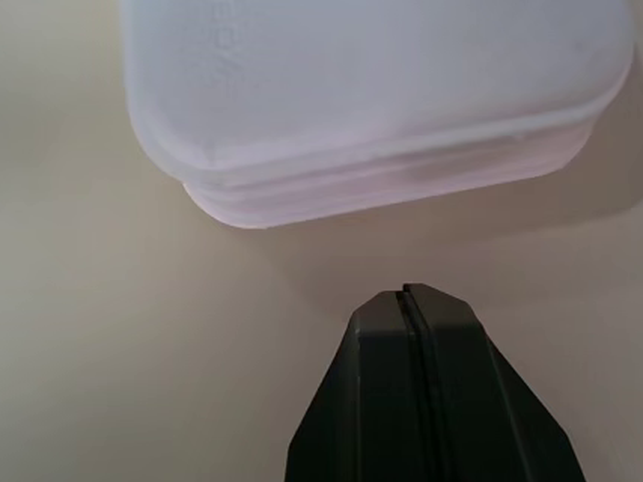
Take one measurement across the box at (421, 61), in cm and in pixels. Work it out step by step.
Physical size ≈ 8.5 cm
Edge pixels: (124, 61), (631, 61)
Apparent size = 631 - 124 = 507 px
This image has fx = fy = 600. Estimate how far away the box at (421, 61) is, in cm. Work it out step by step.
Depth = focal length * physical size / apparent size = 600 * 8.5 / 507 = 10.1 cm
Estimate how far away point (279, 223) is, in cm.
11.7
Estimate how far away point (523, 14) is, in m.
0.10
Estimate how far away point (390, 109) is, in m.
0.10
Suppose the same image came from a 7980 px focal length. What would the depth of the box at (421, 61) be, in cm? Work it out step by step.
Depth = focal length * physical size / apparent size = 7980 * 8.5 / 507 = 133.8 cm
